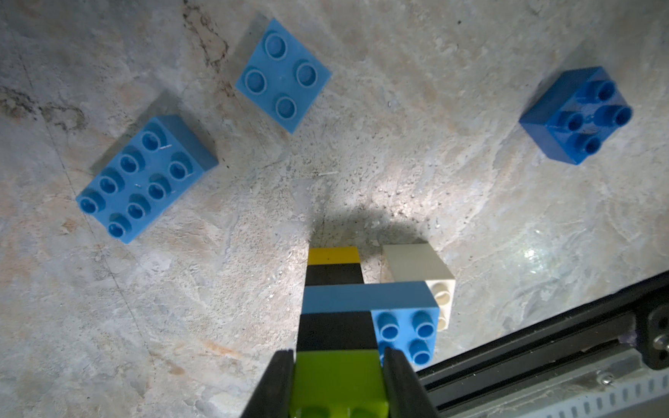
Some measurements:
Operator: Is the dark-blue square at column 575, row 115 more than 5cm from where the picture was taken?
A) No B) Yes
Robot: B
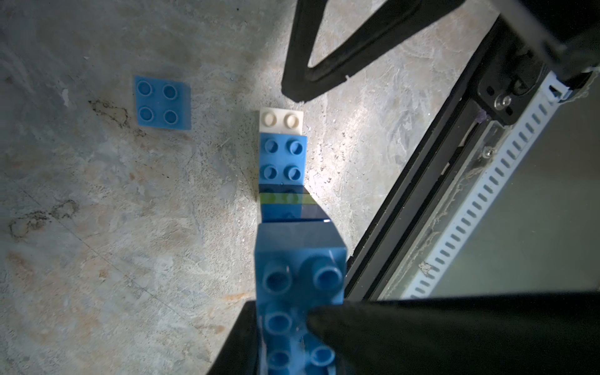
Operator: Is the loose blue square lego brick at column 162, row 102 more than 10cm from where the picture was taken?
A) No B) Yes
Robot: B
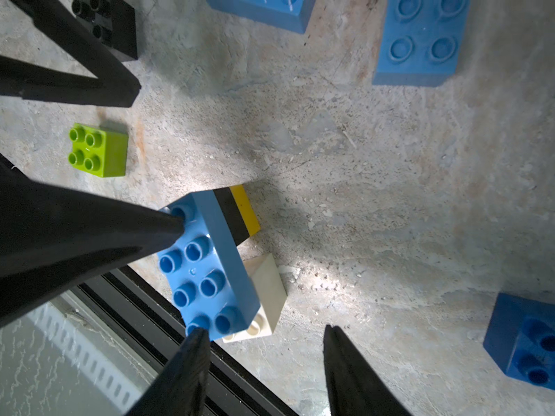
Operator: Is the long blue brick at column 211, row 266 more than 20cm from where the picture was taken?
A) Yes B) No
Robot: B
